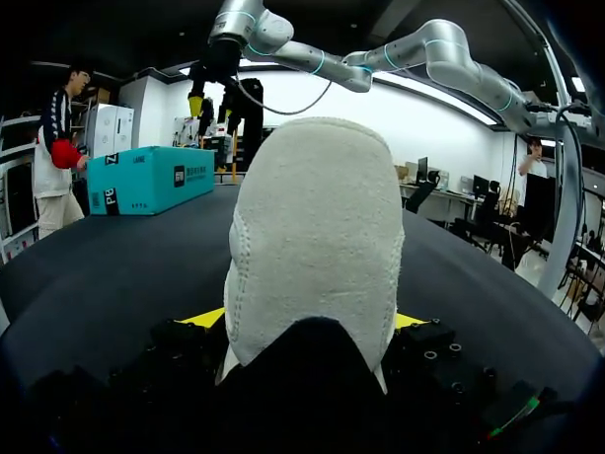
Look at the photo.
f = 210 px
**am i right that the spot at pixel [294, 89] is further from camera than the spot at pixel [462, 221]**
yes

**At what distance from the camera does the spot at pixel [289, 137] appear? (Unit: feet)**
0.2 feet

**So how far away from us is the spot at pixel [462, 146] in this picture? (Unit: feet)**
10.1 feet

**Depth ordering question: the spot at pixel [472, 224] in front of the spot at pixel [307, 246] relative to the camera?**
no

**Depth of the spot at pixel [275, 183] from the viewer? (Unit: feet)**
0.2 feet

